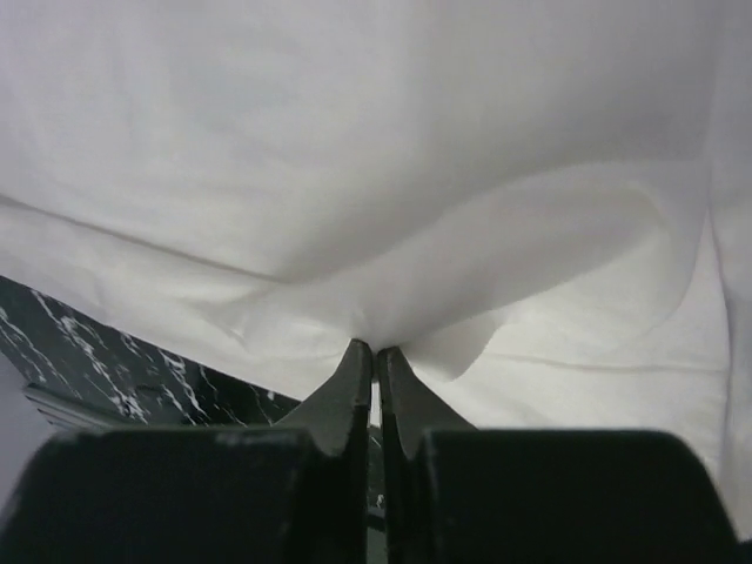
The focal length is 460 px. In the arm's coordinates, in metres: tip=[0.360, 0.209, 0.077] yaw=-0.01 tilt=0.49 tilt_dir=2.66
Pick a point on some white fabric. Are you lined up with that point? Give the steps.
White fabric: at (254, 182)
Going straight down, the gripper lands at: (448, 238)
Gap right in the image: about -0.102 m
Gap up in the image: about 0.008 m
Image right, in the arm's axes = (cos(yaw), sin(yaw)) = (cos(-0.01), sin(-0.01)) = (1.000, -0.010)
Image up, in the arm's axes = (-sin(yaw), cos(yaw)) = (0.010, 1.000)
Move = gap right * image right + gap up * image up = -0.102 * (1.000, -0.010) + 0.008 * (0.010, 1.000) = (-0.102, 0.009) m
New position = tip + move = (0.360, 0.209) + (-0.102, 0.009) = (0.258, 0.218) m
Distance to move = sqrt((-0.102)^2 + 0.009^2) = 0.102 m
Lined up (within 0.02 m)? 0.102 >= 0.02, so no
